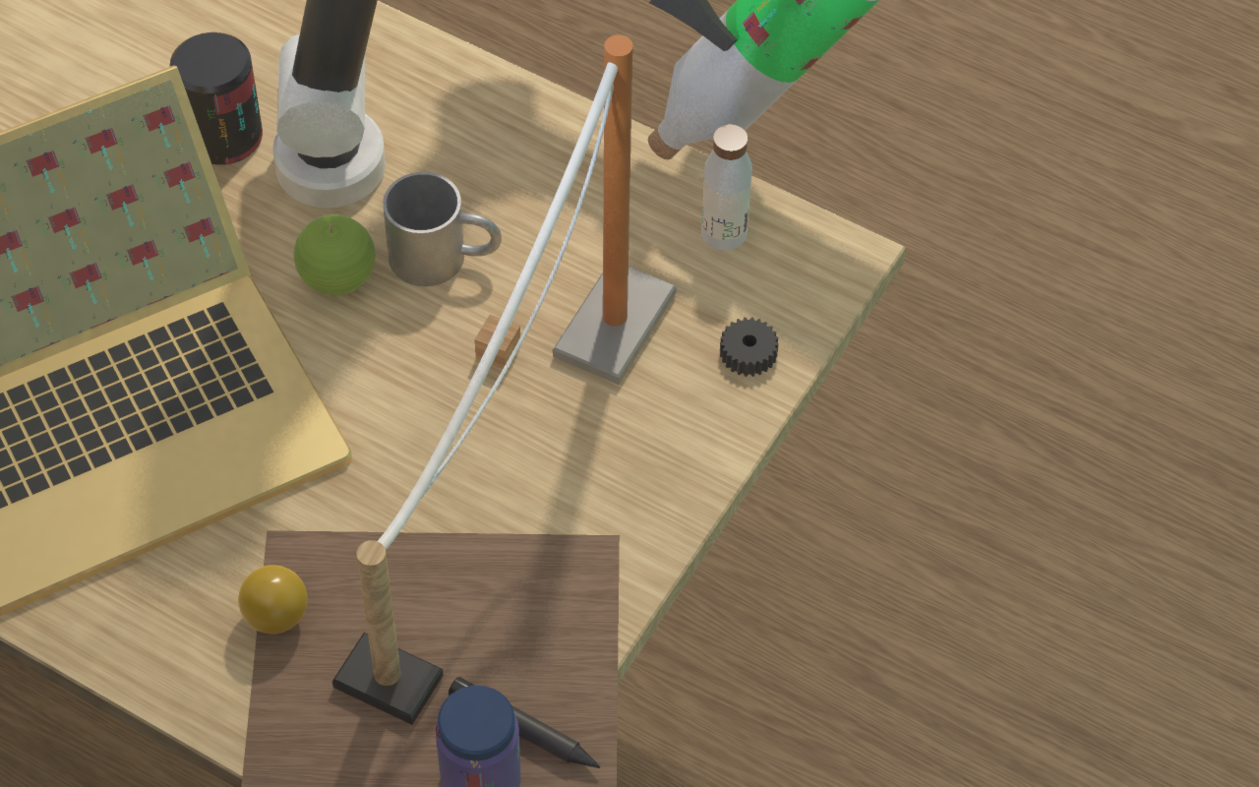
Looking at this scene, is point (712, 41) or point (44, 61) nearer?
point (712, 41)

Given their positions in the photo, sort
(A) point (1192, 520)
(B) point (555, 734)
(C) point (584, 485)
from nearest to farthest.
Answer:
1. (B) point (555, 734)
2. (C) point (584, 485)
3. (A) point (1192, 520)

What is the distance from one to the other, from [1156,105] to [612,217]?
131.5cm

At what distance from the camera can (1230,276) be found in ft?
10.401

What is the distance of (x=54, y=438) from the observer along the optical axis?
2276 mm

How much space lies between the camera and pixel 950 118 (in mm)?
3305

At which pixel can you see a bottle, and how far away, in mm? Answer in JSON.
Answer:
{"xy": [727, 190], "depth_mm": 2343}

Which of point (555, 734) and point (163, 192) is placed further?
point (163, 192)

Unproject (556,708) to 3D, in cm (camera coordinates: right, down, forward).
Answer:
(-6.0, 25.8, 214.7)

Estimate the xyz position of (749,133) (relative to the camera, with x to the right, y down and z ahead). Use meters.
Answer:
(0.151, -0.326, 3.288)

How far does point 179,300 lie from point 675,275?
448 mm

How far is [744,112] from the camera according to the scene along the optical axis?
7.687 ft

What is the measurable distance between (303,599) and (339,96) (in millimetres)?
466

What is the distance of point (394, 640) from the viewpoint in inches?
82.37

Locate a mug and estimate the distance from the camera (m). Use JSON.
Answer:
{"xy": [430, 229], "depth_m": 2.324}

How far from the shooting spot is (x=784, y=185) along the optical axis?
10.634ft

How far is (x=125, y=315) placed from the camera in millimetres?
2341

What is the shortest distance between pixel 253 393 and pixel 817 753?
0.824 meters

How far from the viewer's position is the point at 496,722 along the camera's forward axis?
2.017 m
